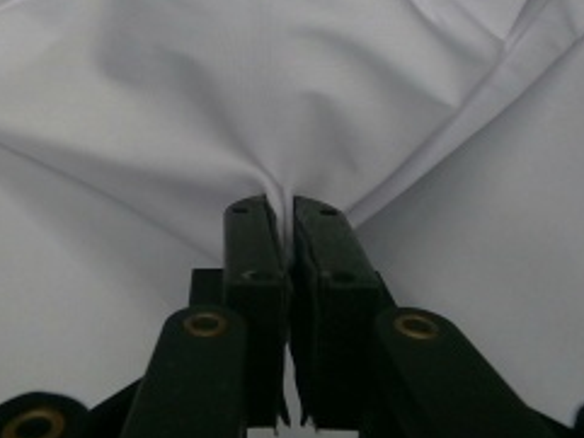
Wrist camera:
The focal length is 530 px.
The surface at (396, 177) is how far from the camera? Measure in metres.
0.153 m
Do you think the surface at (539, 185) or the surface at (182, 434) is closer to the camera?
the surface at (182, 434)
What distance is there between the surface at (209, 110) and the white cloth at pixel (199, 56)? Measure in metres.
0.023 m
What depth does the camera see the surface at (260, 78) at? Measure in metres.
0.159 m
